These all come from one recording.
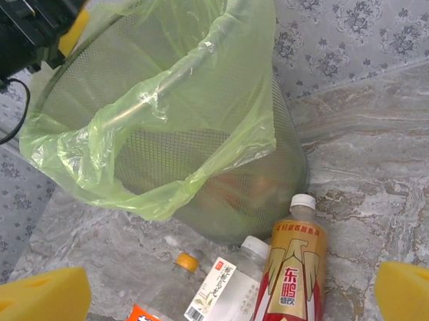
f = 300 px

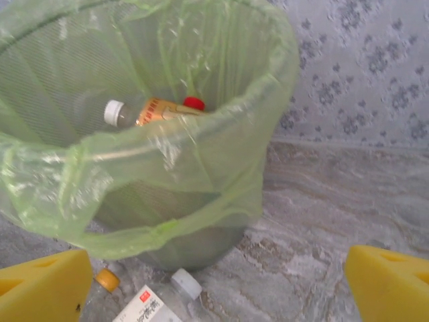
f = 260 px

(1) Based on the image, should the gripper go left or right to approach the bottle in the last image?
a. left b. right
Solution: a
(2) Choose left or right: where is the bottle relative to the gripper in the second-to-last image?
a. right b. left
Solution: a
